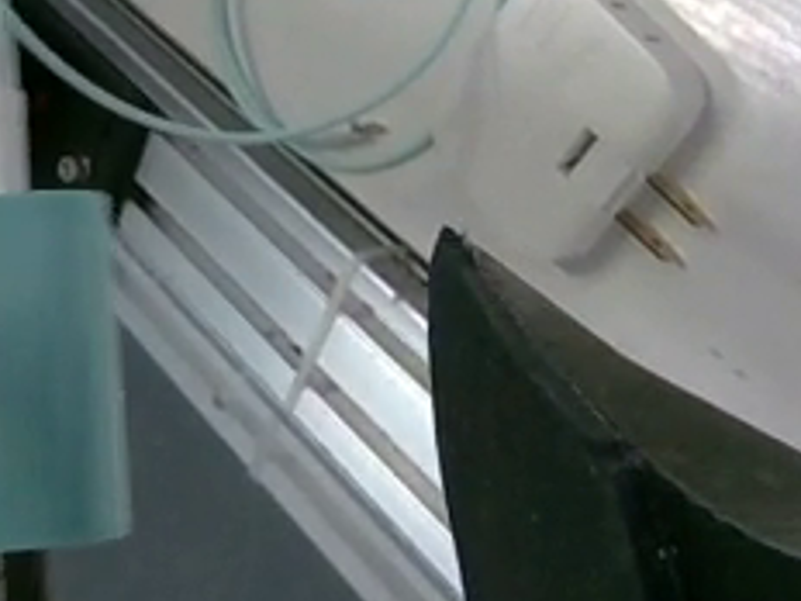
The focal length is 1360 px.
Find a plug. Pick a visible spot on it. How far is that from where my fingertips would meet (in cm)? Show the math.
Where the fingertips would meet: at (150, 269), depth ≈ 14.9 cm
Plug: at (581, 98), depth ≈ 33.6 cm
Forward = object depth - fingertip depth = 33.6 - 14.9 = 18.7 cm
Right of the fingertips ≈ 10.0 cm
Down from the fingertips ≈ -1.9 cm
Distance = sqrt(forward^2 + right^2 + down^2) = sqrt(18.7^2 + 10.0^2 + (-1.9)^2) = 21.3 cm
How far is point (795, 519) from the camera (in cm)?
7.3
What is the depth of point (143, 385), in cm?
49.6
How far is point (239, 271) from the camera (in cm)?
45.6
